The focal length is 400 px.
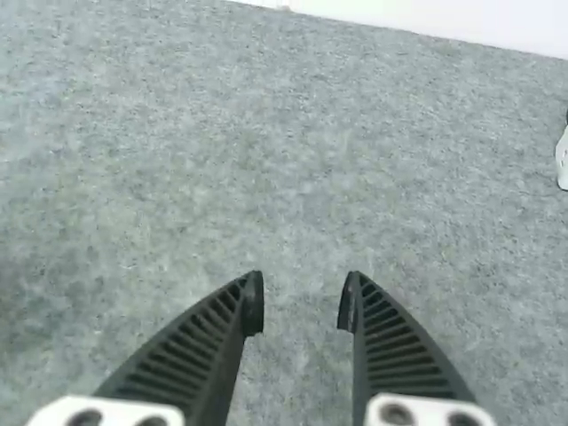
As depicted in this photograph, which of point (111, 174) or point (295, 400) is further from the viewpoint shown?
point (111, 174)

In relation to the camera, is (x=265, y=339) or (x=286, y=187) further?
(x=286, y=187)

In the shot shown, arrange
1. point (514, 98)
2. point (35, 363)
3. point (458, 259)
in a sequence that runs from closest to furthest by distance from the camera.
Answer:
point (35, 363)
point (458, 259)
point (514, 98)

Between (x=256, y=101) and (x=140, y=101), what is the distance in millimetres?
79

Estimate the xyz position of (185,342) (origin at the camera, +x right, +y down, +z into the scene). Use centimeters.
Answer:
(-2.5, 3.1, 9.6)

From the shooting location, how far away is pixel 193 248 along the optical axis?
0.219m

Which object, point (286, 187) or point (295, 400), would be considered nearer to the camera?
point (295, 400)

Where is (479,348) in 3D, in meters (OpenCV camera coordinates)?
(0.095, 0.068, 0.203)

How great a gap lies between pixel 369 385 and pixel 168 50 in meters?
0.296

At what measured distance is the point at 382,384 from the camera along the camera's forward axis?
3.42 inches

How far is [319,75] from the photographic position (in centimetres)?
30.6

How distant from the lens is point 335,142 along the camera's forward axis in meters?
0.271

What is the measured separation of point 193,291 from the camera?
0.675ft

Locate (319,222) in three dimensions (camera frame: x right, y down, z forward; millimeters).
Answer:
(16, 5, 235)

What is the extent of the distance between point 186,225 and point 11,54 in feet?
0.659

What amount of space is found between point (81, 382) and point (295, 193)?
14.6cm

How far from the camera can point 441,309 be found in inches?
8.36

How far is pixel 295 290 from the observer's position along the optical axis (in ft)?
0.690

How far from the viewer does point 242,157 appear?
25.7 cm

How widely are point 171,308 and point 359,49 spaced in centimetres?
25.1

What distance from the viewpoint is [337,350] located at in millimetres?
196

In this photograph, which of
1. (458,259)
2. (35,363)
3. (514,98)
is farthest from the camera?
(514,98)

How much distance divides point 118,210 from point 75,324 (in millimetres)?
65
